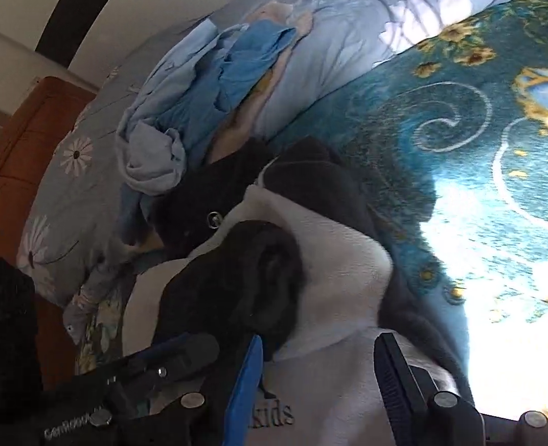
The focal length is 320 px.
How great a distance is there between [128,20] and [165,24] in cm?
20.9

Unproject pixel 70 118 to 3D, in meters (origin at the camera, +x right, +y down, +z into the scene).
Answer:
(-0.969, -0.516, 1.209)

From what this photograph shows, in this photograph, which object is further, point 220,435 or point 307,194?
point 307,194

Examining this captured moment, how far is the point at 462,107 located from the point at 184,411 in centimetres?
29.5

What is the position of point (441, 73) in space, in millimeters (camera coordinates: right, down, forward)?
(163, -158, 264)

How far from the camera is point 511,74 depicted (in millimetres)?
204

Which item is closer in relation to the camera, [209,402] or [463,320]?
[209,402]

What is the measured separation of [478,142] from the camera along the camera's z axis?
21.1 cm

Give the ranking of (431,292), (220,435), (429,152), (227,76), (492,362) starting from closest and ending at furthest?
(220,435) < (492,362) < (431,292) < (429,152) < (227,76)

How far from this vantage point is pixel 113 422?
0.07m

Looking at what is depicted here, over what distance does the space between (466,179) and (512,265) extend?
0.08m

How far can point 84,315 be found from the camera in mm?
773

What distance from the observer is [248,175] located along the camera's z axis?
36.1cm

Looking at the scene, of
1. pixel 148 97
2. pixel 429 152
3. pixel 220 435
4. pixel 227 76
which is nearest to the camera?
pixel 220 435

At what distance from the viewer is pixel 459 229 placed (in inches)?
7.83

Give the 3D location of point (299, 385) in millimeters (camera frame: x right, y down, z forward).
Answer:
(18, 125, 221)

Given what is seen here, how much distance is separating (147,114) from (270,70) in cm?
21.1

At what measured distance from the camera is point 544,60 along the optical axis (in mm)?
180

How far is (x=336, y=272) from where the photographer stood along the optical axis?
0.684 ft

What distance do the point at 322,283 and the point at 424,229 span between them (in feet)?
0.29

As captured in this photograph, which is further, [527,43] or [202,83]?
[202,83]

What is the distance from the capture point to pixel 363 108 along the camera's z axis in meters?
0.32

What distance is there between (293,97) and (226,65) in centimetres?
9.7
